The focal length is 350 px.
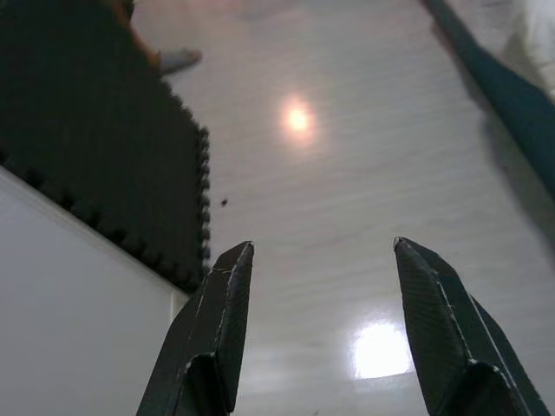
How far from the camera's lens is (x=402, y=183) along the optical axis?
0.94m

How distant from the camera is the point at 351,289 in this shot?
0.83 m

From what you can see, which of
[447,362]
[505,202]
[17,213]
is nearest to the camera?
[447,362]

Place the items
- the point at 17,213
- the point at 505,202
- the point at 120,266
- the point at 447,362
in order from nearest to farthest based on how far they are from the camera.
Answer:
the point at 447,362
the point at 17,213
the point at 120,266
the point at 505,202

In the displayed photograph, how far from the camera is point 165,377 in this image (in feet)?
0.21

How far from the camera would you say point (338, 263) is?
2.839ft

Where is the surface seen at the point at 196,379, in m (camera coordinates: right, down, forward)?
(-0.017, 0.034, 0.069)

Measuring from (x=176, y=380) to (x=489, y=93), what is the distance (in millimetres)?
1099

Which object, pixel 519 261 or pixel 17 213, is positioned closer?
pixel 17 213

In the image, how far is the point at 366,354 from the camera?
0.76 m

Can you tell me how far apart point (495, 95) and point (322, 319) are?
2.349ft

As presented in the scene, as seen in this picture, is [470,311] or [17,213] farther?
[17,213]

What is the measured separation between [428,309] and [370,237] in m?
0.82

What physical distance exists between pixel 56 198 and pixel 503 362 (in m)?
0.60

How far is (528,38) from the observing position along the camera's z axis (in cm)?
56.7

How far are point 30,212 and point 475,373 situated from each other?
1.895 ft

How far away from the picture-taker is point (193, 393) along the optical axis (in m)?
0.07

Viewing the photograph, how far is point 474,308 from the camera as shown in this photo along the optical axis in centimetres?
7.6

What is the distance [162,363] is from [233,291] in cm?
2.3

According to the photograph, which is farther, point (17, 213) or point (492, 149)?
point (492, 149)

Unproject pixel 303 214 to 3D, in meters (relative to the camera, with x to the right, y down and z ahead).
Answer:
(0.057, 0.021, 0.957)

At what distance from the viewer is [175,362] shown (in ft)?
0.22

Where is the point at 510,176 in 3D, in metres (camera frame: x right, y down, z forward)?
(0.580, -0.077, 0.893)
